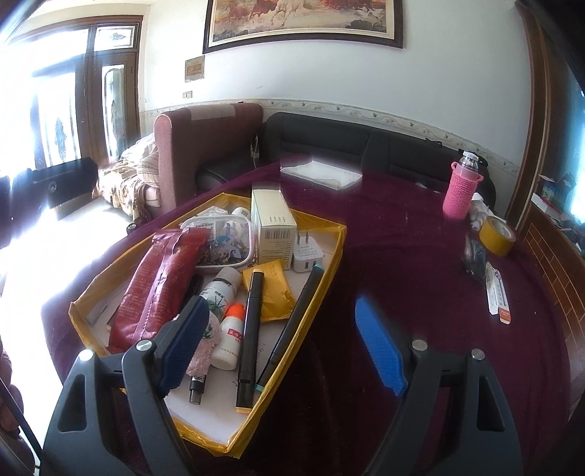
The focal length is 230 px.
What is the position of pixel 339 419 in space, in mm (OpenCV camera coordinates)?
(50, 151, 142)

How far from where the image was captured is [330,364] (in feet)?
0.615

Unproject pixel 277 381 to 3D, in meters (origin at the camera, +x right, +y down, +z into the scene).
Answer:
(-0.002, 0.104, 0.144)

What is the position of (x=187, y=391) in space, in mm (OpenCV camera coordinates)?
(-80, 130, 151)

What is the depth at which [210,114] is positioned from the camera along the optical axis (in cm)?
125.3

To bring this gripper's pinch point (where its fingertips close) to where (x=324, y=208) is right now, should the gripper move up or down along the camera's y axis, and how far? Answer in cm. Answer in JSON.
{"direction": "up", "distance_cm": 10.3}

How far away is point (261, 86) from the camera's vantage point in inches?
64.81

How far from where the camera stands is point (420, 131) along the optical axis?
4.249 ft

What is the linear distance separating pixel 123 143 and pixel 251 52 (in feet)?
6.881

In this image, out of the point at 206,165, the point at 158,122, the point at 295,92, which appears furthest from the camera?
the point at 295,92

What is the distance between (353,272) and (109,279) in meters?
0.315

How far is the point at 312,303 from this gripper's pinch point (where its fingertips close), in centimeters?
7.5

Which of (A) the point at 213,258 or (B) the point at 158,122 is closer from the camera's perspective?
(A) the point at 213,258

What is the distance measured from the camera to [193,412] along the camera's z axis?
5.34 inches

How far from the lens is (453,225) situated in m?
0.440

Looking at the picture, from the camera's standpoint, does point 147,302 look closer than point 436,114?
Yes

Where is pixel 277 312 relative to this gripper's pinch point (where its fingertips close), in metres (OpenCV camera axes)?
(-0.004, 0.035, 0.087)

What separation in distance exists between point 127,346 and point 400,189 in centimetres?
70.1

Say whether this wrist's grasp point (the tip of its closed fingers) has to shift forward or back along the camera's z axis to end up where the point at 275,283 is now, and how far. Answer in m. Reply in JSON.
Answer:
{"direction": "forward", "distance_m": 0.104}

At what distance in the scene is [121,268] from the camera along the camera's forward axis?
22.4 centimetres

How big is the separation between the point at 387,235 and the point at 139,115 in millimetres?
3393

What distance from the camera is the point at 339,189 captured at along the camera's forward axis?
1.750ft

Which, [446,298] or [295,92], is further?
[295,92]

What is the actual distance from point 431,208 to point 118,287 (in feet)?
2.240

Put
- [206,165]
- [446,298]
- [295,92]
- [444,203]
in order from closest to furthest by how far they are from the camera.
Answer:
[446,298] → [444,203] → [206,165] → [295,92]

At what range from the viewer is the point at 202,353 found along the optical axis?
0.156 m

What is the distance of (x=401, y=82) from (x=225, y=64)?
1577 millimetres
